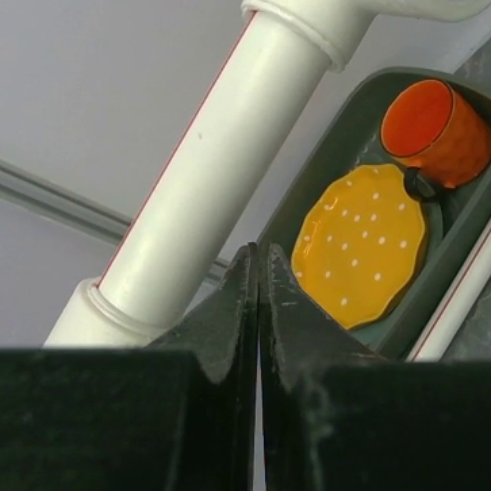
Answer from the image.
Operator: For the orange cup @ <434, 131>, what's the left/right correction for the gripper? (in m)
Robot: Something like 0.163 m right.
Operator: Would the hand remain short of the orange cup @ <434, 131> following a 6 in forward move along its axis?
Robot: Yes
